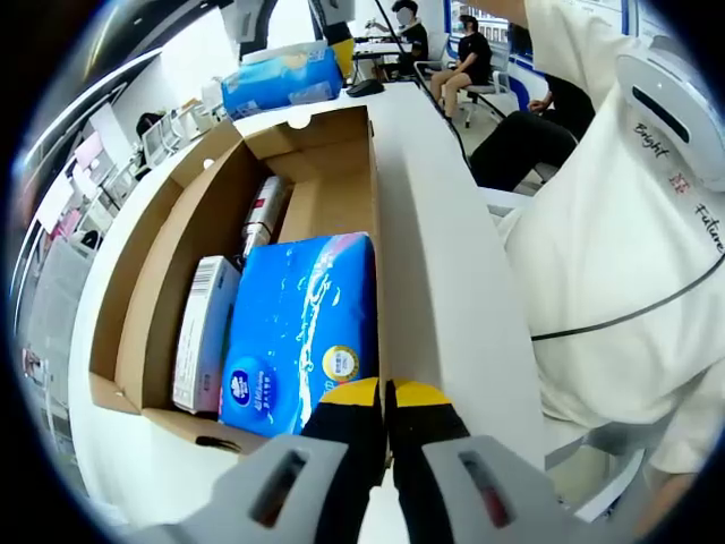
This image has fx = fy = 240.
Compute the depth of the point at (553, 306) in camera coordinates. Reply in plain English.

I'd estimate 0.172 m.

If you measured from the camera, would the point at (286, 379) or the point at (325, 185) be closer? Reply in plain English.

The point at (286, 379) is the nearer one.

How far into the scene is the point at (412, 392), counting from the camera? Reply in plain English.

Estimated at 0.091 m.

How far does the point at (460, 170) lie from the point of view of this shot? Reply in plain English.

About 0.270 m.

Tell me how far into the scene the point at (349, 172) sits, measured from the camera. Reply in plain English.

That's 0.277 m.

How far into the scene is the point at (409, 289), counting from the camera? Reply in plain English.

Looks like 0.197 m.

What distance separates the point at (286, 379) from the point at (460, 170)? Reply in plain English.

approx 0.291 m

